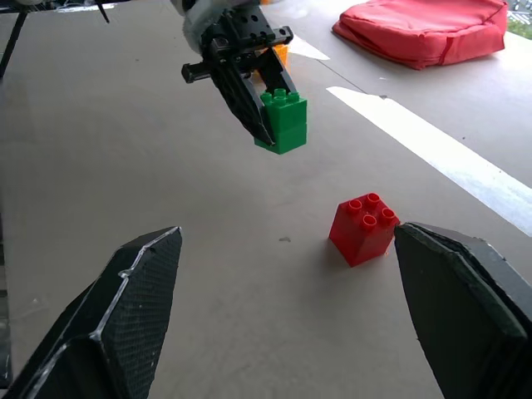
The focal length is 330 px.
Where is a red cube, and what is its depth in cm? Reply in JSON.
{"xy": [364, 224], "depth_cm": 20.7}
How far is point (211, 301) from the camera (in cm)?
20.7
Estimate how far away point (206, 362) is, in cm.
18.2
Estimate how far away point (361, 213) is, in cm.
21.9
